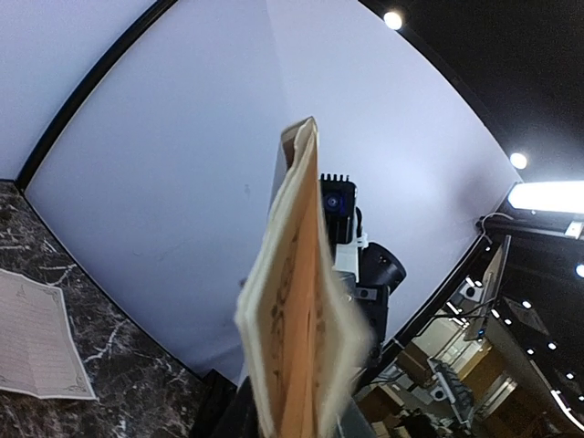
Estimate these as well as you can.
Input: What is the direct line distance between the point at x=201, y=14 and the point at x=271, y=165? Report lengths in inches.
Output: 17.3 inches
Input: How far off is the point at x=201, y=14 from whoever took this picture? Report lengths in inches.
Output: 25.7 inches
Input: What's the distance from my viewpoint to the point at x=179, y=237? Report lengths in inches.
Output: 26.9 inches
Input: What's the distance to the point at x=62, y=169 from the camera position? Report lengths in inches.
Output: 26.4 inches
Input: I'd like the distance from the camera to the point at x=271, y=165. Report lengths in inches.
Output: 26.7 inches
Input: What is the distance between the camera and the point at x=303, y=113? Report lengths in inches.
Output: 26.4 inches
